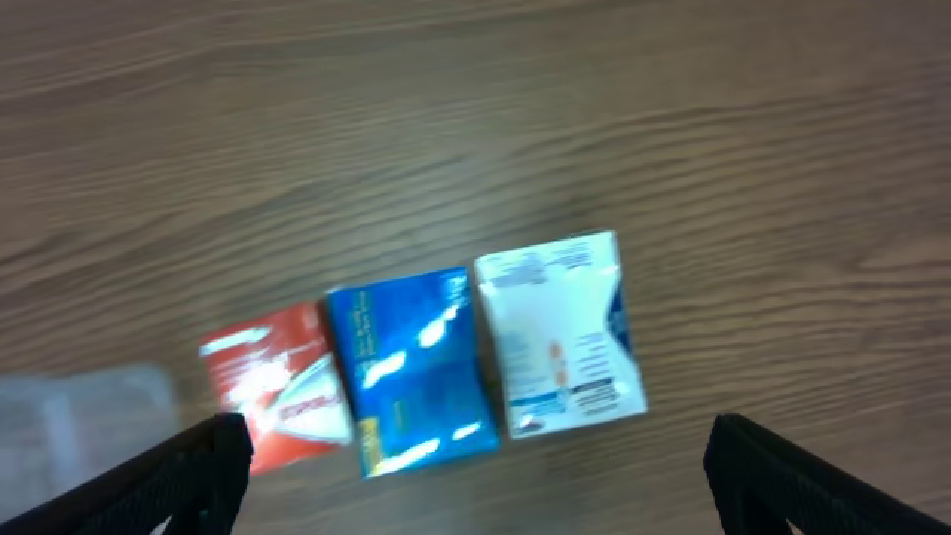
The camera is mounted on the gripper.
(1) Can you tell how far the red box at (265, 355) is from the camera? (Unit: mm) A rough figure will do.
Solution: Approximately 284mm.
(2) Lateral offset direction of the red box at (265, 355) relative to the TCP: left or right?
Solution: That's left.
(3) Advance the TCP 100mm along its approach direction: would it remain short of the blue box at (404, 326)? Yes or no?
Solution: Yes
